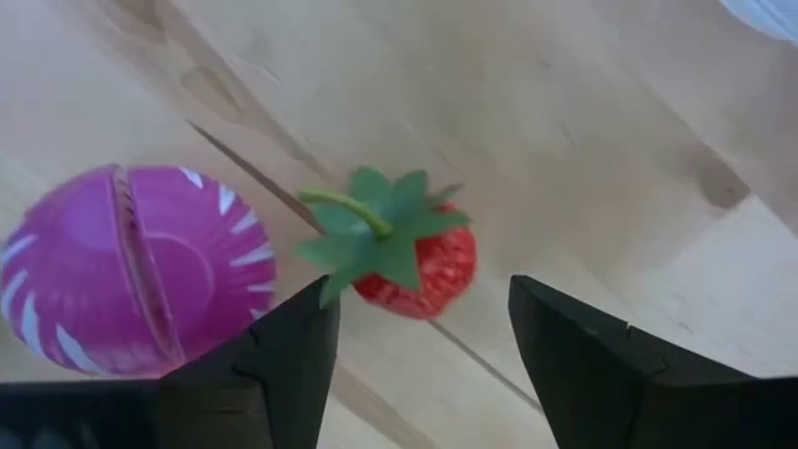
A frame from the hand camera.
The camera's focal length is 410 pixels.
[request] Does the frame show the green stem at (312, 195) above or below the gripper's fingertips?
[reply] The green stem at (312, 195) appears above the gripper's fingertips in the frame.
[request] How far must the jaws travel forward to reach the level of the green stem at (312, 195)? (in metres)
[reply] Roughly 0.015 m.
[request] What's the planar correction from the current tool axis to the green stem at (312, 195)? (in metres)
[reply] The gripper should go 0.035 m left and 0.023 m up.
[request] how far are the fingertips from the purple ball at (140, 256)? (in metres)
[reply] Around 0.070 m to the purple ball at (140, 256).
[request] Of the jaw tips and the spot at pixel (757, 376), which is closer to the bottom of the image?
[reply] The spot at pixel (757, 376) is nearer the bottom of the image than the jaw tips.
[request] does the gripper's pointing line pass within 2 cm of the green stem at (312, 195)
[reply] No.
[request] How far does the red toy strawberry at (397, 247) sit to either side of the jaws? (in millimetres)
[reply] Best guess: 11 mm left.
